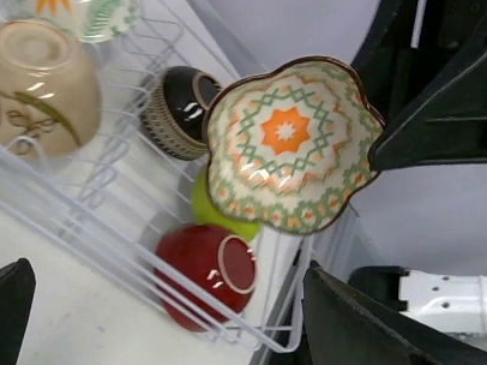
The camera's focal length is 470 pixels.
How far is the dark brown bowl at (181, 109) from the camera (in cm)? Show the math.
True size ≈ 9.7 cm
Edge pixels: (168, 153), (188, 67)
Size in the image = √((188 - 168)² + (153 - 67)²) = 88 px
Depth = focal length · true size / size in the image = 470 · 9.7 / 88 = 51.8 cm
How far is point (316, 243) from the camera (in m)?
0.737
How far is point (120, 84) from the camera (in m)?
0.548
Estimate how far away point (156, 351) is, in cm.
47.6
